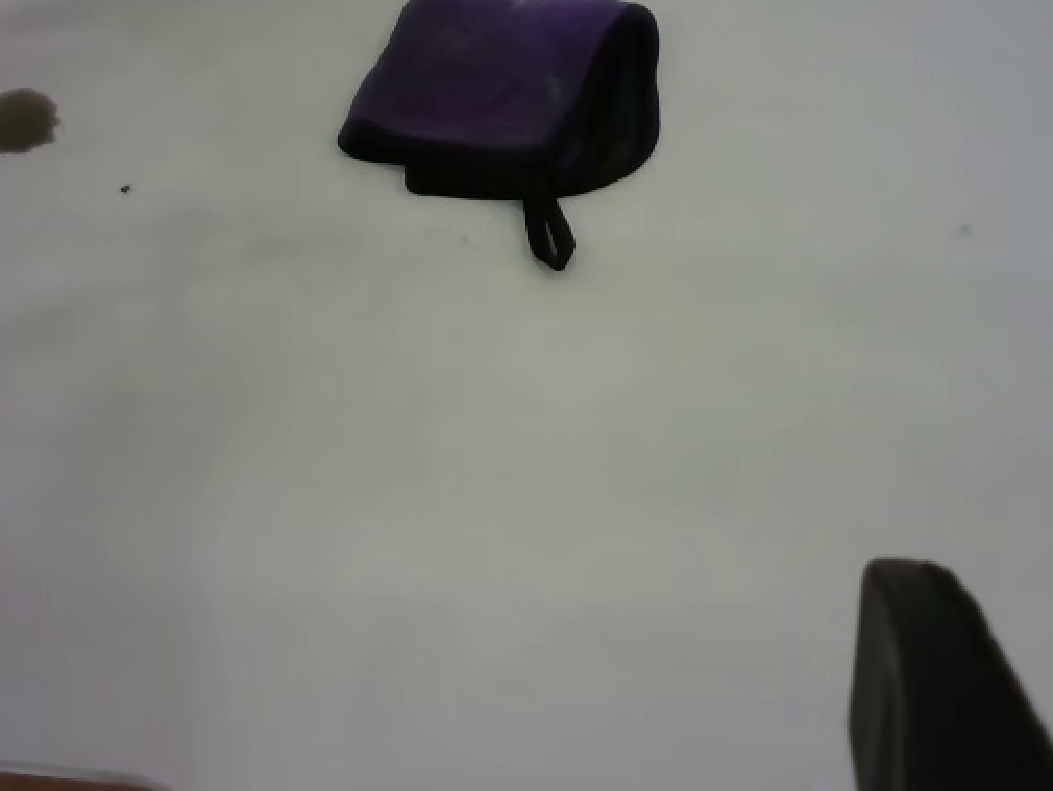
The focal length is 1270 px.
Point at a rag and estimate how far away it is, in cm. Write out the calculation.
Pixel: (501, 92)
Edge pixels: (395, 26), (643, 163)
Size in pixels = √((643 − 395)² + (163 − 26)²) = 283 px
Actual size ≈ 13.7 cm
Depth = focal length × actual size / size in pixels = 1270 × 13.7 / 283 = 61.5 cm
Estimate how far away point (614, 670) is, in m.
0.46
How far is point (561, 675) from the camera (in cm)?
45.9
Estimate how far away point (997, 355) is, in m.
0.52
